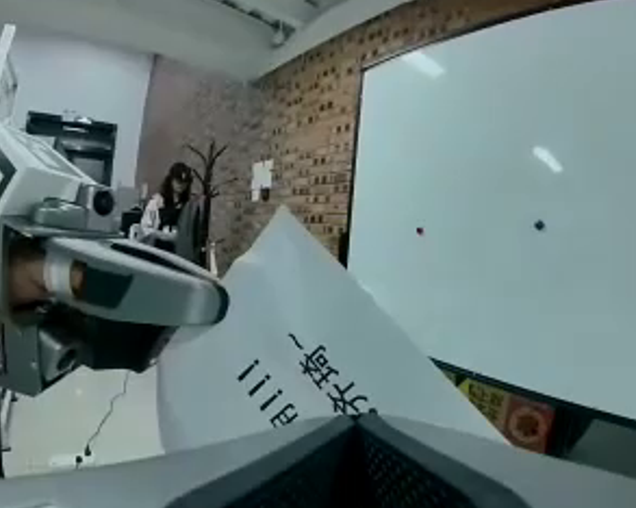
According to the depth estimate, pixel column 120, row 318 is 16 centimetres from the camera.
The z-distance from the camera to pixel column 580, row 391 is 43 centimetres.
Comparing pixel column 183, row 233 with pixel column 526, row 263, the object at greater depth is pixel column 183, row 233.
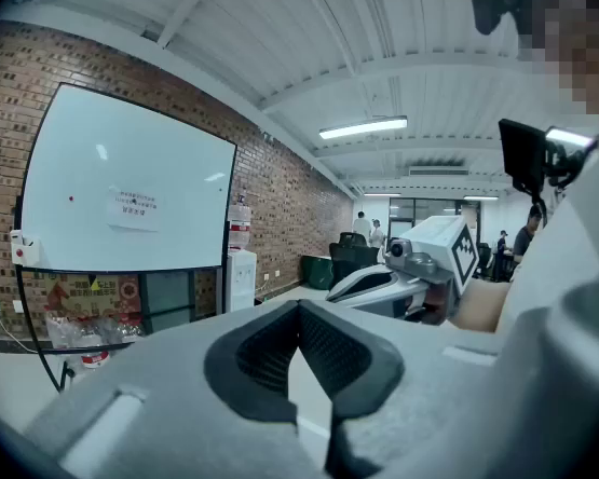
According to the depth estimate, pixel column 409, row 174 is 292 centimetres from the camera.
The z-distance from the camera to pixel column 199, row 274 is 133 centimetres.
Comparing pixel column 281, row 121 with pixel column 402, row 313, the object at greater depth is pixel column 281, row 121.
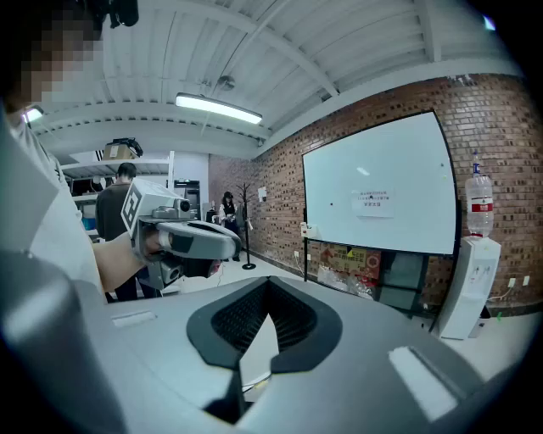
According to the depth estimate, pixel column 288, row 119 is 178 centimetres from the camera.
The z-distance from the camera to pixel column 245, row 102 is 146 centimetres.
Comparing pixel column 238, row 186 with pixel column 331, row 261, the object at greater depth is pixel column 238, row 186.
